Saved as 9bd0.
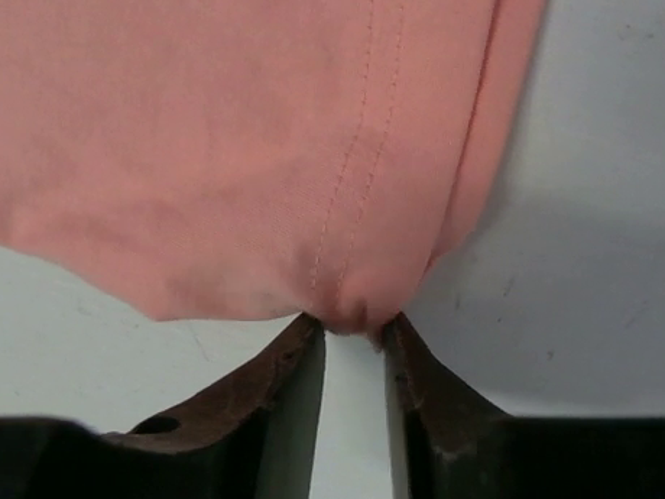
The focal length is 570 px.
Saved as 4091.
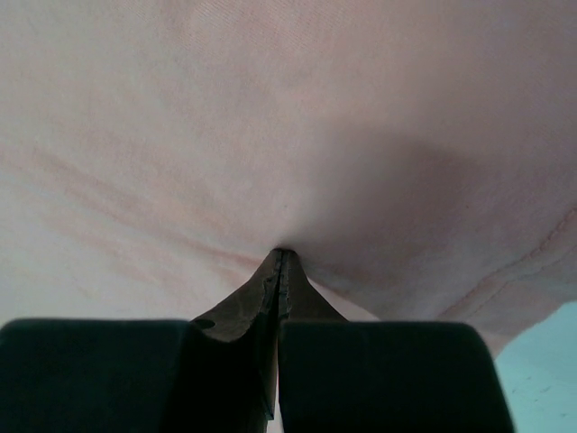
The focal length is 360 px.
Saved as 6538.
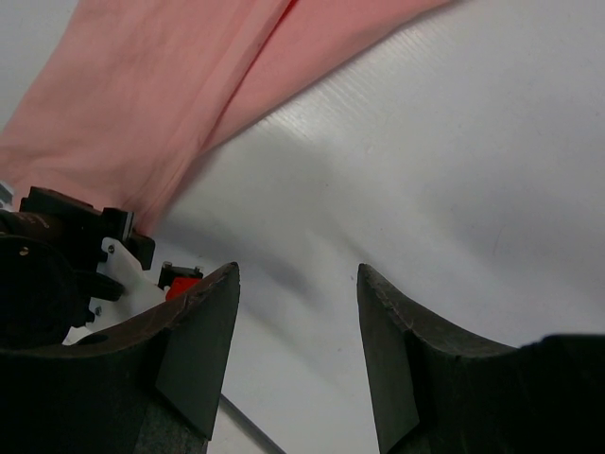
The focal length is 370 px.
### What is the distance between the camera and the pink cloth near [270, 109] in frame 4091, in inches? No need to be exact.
4

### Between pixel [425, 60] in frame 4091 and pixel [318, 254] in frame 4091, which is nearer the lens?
pixel [425, 60] in frame 4091

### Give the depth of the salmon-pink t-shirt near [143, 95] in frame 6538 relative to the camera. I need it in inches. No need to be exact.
12

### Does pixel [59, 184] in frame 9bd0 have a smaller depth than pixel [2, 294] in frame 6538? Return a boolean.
false

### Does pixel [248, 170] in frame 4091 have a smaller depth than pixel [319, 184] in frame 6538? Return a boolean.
true

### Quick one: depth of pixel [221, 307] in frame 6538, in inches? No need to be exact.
5

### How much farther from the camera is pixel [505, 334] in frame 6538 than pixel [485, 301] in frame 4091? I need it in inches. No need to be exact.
5

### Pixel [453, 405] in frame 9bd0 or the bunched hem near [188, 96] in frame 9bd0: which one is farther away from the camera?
bunched hem near [188, 96] in frame 9bd0

